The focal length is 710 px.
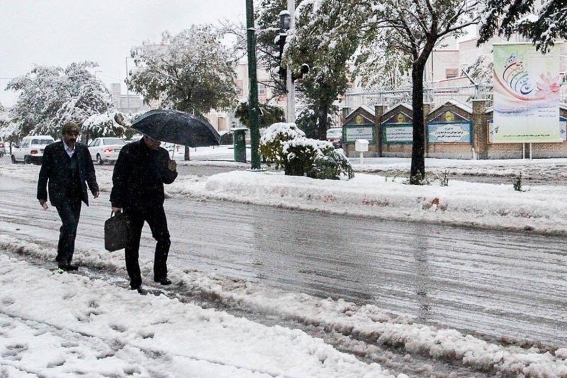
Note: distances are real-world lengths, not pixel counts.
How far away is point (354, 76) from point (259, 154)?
333 cm

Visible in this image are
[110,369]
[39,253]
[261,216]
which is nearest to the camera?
[110,369]

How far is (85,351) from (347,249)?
5.13m

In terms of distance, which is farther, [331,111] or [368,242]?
[331,111]

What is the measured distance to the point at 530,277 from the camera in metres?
7.86

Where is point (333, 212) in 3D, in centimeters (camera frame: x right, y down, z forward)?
(100, 48, 1418)

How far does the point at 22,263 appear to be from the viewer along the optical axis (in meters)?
8.49

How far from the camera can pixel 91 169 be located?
8367mm

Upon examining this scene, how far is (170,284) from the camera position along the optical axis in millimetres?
7547

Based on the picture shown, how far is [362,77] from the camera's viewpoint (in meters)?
18.7

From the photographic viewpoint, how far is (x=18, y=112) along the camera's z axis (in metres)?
57.2

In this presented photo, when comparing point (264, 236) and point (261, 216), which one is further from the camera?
point (261, 216)

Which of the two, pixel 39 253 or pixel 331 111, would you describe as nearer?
pixel 39 253

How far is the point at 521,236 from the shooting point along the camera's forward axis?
11.0 meters

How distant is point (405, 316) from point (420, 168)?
34.2 ft

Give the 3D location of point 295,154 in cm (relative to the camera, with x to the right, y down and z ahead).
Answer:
(28, -83, 1719)

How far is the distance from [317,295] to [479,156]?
84.5 ft

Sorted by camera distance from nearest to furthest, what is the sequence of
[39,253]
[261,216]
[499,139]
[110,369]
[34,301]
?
1. [110,369]
2. [34,301]
3. [39,253]
4. [261,216]
5. [499,139]

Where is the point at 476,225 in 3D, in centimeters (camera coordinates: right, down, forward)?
(332, 62, 1216)

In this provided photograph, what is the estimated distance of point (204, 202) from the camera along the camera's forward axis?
16.7 meters

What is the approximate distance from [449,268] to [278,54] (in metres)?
27.1

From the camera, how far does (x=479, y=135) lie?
3117cm

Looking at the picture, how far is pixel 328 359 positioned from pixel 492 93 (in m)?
29.8
